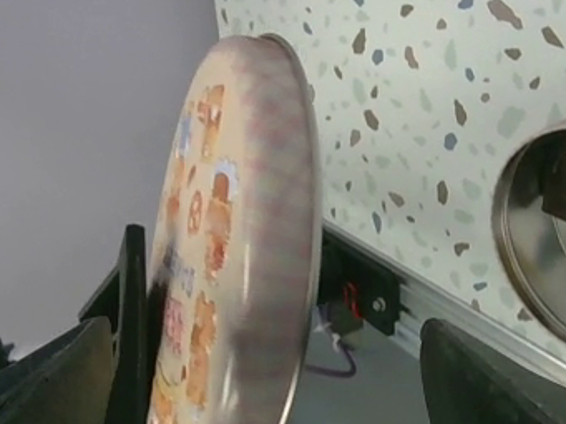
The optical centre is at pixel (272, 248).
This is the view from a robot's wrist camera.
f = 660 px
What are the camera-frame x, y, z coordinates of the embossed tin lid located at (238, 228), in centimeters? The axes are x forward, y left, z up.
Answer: (14.3, 0.7, 0.4)
